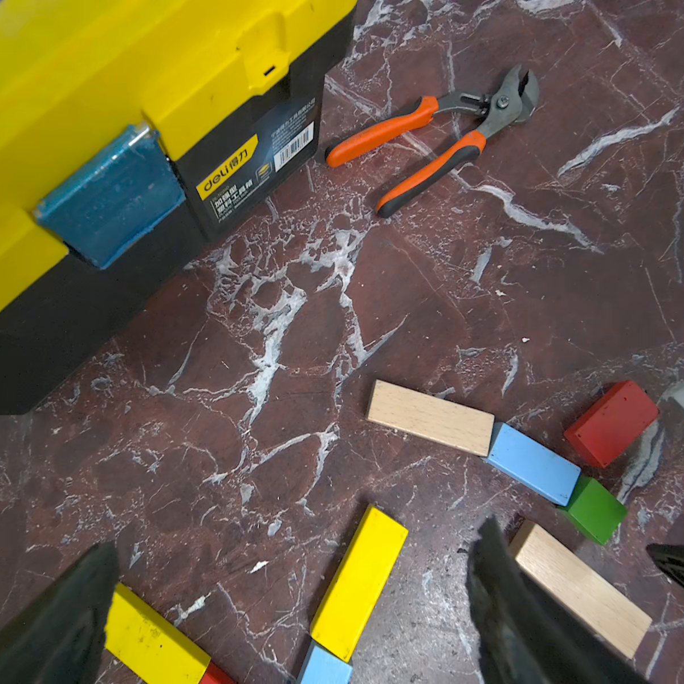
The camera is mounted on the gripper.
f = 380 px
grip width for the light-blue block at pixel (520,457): 3.0cm
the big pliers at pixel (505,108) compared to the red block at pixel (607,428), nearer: the red block
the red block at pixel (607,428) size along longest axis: 6.5cm
